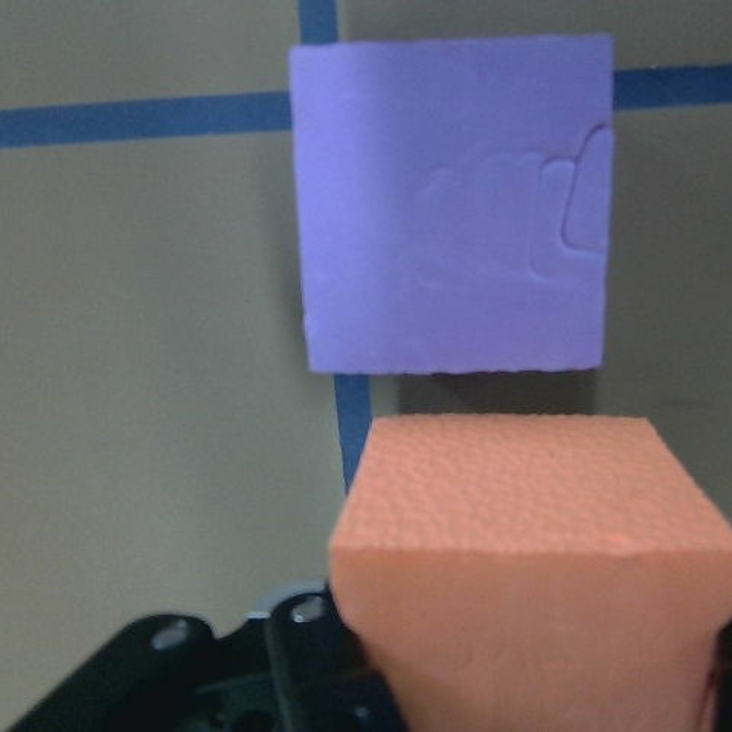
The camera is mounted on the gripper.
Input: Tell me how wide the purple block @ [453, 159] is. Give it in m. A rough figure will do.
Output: 0.06 m
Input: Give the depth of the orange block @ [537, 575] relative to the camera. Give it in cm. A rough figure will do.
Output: 10 cm
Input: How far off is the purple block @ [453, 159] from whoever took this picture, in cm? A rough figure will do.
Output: 13 cm
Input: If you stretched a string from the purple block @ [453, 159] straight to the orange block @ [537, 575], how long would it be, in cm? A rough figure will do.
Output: 7 cm
